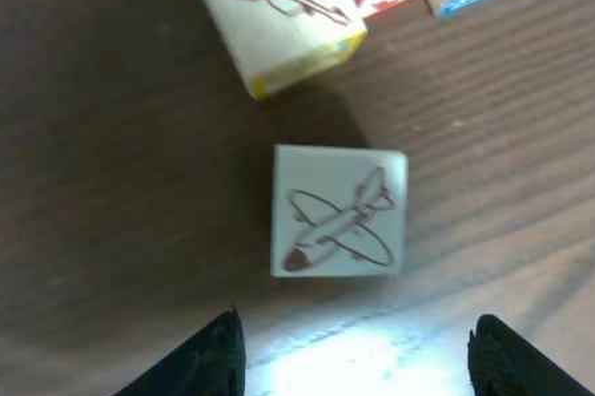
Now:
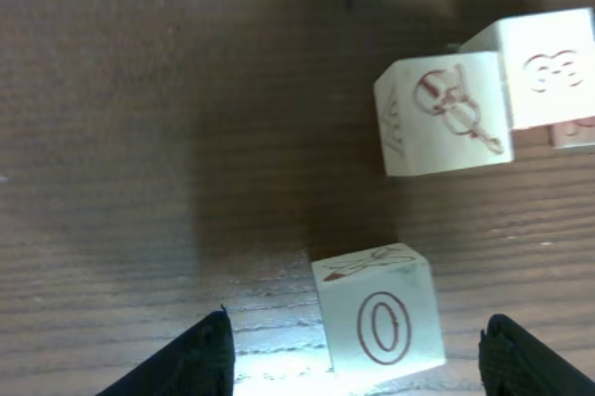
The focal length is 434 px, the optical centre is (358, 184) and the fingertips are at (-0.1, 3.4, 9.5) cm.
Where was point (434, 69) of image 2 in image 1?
out of view
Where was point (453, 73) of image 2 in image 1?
out of view
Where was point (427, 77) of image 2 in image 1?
out of view
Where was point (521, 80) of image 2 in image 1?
out of view
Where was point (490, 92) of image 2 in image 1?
out of view
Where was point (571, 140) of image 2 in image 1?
out of view
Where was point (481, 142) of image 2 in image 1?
[323, 17]
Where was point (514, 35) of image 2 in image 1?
out of view
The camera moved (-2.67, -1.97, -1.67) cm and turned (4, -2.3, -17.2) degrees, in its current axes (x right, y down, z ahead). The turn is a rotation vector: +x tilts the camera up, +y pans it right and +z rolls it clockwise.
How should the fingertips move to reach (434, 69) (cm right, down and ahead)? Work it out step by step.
Same point in image 1: out of view, so can't triangulate
Depth ≈ 11.3 cm
Right of the camera = (x - centre x) * depth / focal length = (434 - 358) * 11.3 / 434 = 2.0 cm
Down from the camera = (y - centre y) * depth / focal length = (69 - 184) * 11.3 / 434 = -3.0 cm
Offset = (right, down, depth) - fingertips = (2.0, -3.0, 11.3) - (-0.1, 3.4, 9.5) = (2.1, -6.4, 1.8) cm
Between the fingers? no
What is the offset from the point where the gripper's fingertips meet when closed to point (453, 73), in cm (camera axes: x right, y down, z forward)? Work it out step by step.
Same point in image 1: out of view, so can't triangulate
Depth ≈ 11.4 cm
Right of the camera = (x - centre x) * depth / focal length = (453 - 358) * 11.4 / 434 = 2.5 cm
Down from the camera = (y - centre y) * depth / focal length = (73 - 184) * 11.4 / 434 = -2.9 cm
Offset = (right, down, depth) - fingertips = (2.5, -2.9, 11.4) - (-0.1, 3.4, 9.5) = (2.6, -6.3, 1.9) cm
Between the fingers? no
